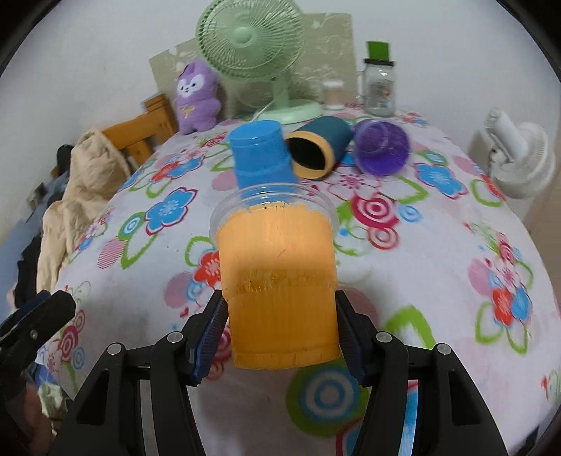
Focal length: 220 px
How far does the purple plush toy at <196, 96> lie from the point of view of this shot?
=> 17.4 inches.
Give me the depth of the floral tablecloth at <438, 280>.
=> 5.4 inches.
Would the orange cup at <276, 276> be farther from the viewpoint than the blue cup at <261, 154>? Return a boolean.
=> False
Which one's nearer, the spot at pixel <309, 96> or the purple cup at <382, 147>?
=> The purple cup at <382, 147>.
Depth estimate for the spot at pixel <223, 163>, please.
=> 13.0 inches.
